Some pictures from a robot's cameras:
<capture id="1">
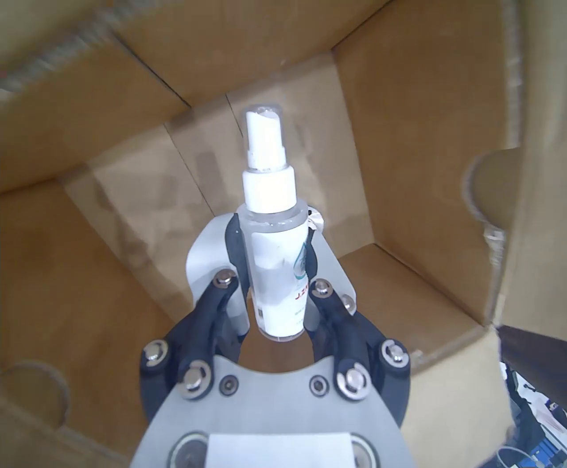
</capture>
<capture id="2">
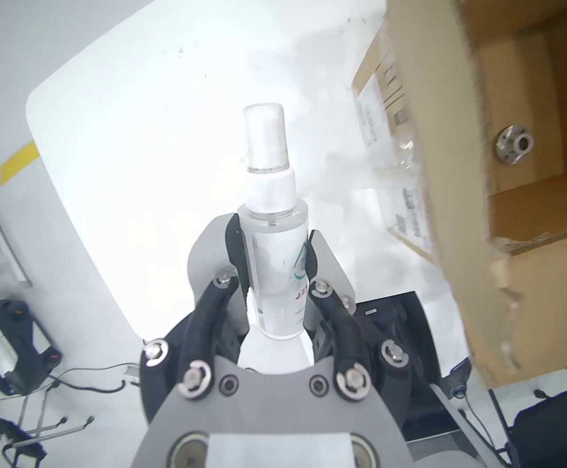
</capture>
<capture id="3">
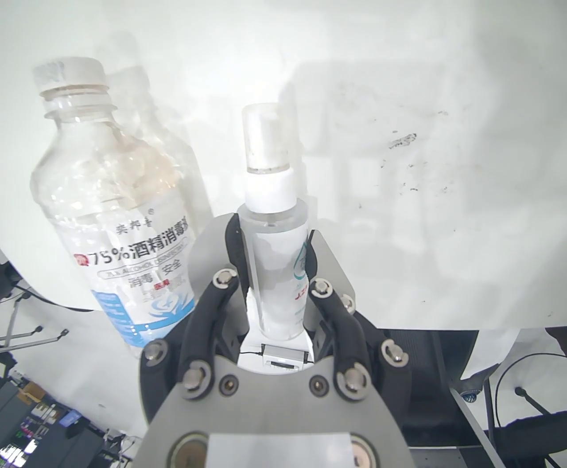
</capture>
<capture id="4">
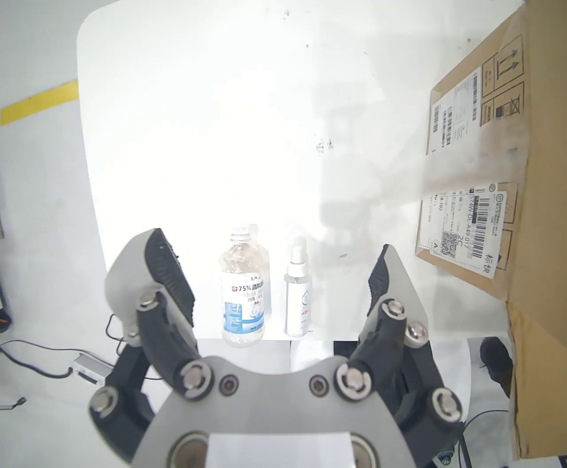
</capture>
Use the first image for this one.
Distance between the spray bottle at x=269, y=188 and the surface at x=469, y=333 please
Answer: approx. 197 mm
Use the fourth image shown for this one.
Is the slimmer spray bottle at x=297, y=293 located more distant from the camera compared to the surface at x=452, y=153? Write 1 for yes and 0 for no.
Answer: 1
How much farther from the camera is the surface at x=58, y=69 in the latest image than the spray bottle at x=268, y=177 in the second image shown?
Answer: 856 mm
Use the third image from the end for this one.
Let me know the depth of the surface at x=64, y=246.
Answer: approx. 1207 mm
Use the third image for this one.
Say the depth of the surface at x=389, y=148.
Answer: approx. 106 mm
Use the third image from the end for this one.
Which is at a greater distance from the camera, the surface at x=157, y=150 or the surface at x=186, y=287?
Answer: the surface at x=186, y=287
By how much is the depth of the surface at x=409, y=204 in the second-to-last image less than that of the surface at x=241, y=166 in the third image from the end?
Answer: 237 mm
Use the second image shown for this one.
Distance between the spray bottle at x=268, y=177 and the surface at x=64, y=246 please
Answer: approx. 1694 mm
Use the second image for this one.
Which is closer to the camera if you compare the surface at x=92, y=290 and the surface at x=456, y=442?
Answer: the surface at x=456, y=442
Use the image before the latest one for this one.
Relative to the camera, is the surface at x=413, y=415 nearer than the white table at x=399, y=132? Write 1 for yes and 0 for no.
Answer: 0
